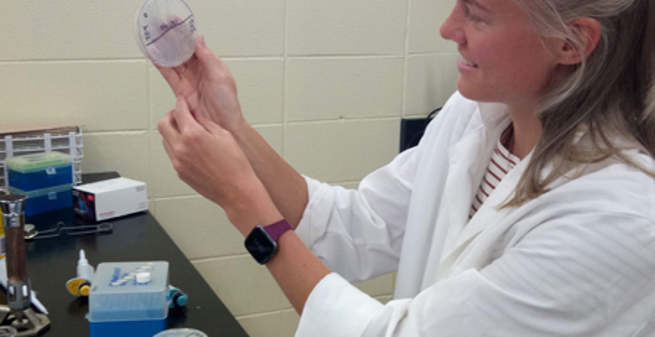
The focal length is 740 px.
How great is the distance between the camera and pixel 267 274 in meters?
2.64

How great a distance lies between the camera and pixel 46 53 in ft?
7.20

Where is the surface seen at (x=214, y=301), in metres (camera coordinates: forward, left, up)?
(1.46, 0.22, -0.26)

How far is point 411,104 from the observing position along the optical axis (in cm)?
269

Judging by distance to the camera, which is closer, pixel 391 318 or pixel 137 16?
pixel 391 318

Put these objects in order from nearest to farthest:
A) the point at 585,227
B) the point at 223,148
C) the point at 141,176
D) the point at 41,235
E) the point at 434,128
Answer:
1. the point at 585,227
2. the point at 223,148
3. the point at 434,128
4. the point at 41,235
5. the point at 141,176

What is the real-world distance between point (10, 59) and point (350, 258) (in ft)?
4.17

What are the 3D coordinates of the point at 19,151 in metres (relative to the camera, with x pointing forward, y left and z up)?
(2.07, 0.86, 0.05)

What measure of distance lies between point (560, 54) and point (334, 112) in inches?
60.1

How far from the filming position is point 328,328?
1.06 meters

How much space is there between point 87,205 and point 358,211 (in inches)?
32.4

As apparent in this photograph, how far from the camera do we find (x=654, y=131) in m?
1.08

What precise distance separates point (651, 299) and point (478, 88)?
0.39 metres

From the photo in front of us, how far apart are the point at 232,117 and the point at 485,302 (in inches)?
26.0

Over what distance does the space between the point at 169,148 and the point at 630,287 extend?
752 millimetres

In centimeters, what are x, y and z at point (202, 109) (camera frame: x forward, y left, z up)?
(143, 24, 12)

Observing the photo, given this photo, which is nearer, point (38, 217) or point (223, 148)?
point (223, 148)

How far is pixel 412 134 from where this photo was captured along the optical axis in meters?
2.69

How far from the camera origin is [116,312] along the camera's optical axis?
4.14 feet

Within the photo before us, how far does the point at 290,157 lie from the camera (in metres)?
2.57

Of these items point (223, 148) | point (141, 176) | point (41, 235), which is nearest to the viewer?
point (223, 148)

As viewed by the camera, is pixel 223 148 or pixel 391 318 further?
pixel 223 148

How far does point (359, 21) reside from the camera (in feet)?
8.34
